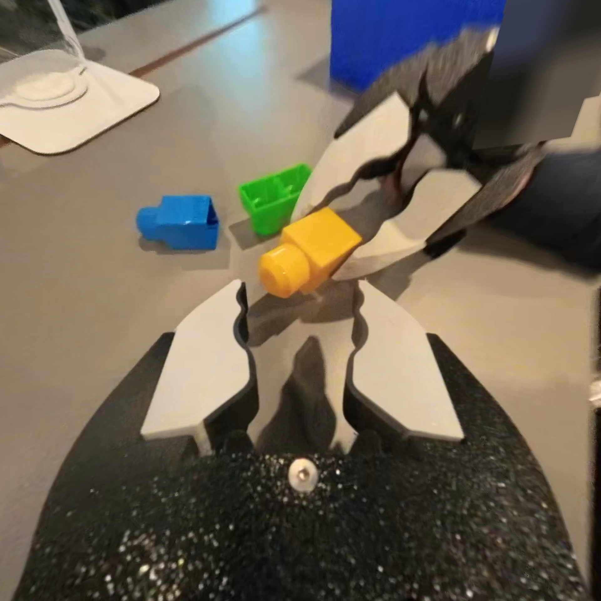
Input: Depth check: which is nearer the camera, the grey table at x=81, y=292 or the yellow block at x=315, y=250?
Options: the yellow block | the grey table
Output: the yellow block
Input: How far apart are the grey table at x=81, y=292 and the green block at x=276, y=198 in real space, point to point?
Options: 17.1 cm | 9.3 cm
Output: 17.1 cm
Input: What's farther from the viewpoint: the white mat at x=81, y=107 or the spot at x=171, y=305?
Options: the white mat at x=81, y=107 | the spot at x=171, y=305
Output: the white mat at x=81, y=107
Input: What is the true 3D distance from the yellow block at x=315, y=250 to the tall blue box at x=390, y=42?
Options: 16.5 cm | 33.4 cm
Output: 33.4 cm
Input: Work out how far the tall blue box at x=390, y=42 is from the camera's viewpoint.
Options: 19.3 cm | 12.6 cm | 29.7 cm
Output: 29.7 cm
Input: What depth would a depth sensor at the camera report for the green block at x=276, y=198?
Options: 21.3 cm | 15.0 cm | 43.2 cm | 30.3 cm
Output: 21.3 cm
